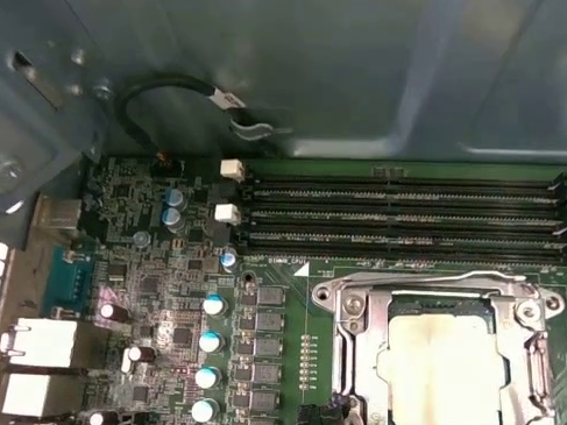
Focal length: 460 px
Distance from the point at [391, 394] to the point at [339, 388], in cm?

2.0

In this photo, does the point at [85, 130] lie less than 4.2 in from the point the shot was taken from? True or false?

False.

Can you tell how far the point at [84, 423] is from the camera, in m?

0.183

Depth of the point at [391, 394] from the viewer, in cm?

17.2

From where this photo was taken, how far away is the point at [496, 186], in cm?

20.3

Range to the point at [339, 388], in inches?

7.0

